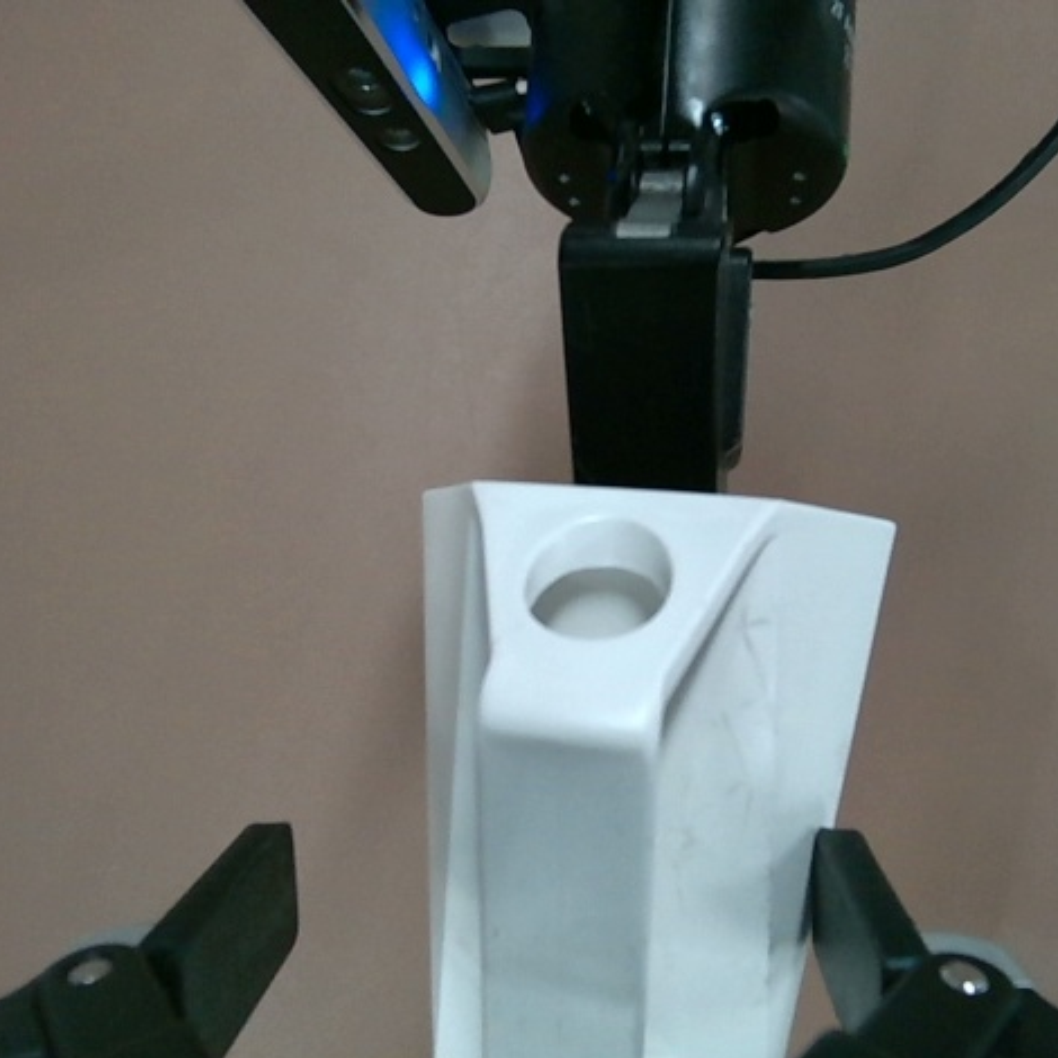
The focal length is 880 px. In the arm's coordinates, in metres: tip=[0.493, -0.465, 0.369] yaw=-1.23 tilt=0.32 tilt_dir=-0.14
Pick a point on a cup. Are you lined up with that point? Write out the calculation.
Cup: at (644, 788)
Spot straight below the gripper: (551, 879)
Gap right in the picture: about 0.008 m
Gap up in the picture: about 0.020 m
Picture right, in the arm's axes = (cos(yaw), sin(yaw)) = (cos(-1.23), sin(-1.23)) = (0.334, -0.942)
Picture up, in the arm's axes = (-sin(yaw), cos(yaw)) = (0.942, 0.334)
Move = gap right * picture right + gap up * picture up = 0.008 * (0.334, -0.942) + 0.020 * (0.942, 0.334) = (0.022, -0.001) m
New position = tip + move = (0.493, -0.465) + (0.022, -0.001) = (0.515, -0.466) m
Length of the move = sqrt(0.022^2 + (-0.001)^2) = 0.022 m
Lined up (within 0.02 m)? 0.022 >= 0.02, so no
